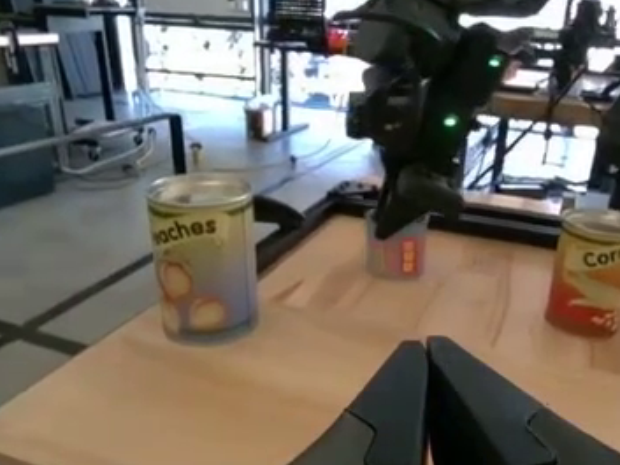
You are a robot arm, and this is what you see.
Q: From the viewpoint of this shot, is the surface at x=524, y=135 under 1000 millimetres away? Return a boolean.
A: false
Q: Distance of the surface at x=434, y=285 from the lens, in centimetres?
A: about 56 centimetres
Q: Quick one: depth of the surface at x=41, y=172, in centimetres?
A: about 333 centimetres
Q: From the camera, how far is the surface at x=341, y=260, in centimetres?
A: about 61 centimetres
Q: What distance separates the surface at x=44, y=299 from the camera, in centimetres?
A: about 219 centimetres
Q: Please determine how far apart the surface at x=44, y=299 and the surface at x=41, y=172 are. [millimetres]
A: about 1378 millimetres
